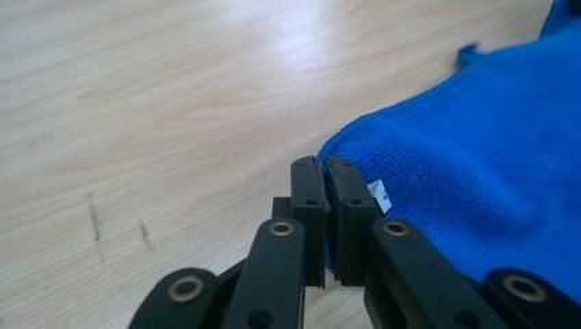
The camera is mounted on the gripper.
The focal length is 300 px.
Please report the distance between the lens and the point at [332, 303]. Use metres. No need to be exact. Just the number.
0.13
Could you estimate how far the point at [130, 88] is from the camera (metres)? No need to be exact. Just the number.
0.20
how about the point at [56, 226], is it farther than 0.069m from the camera
(Y/N)
Y
Say the depth of the point at [26, 276]. Use metres. No need to be exact. Just the number.
0.14
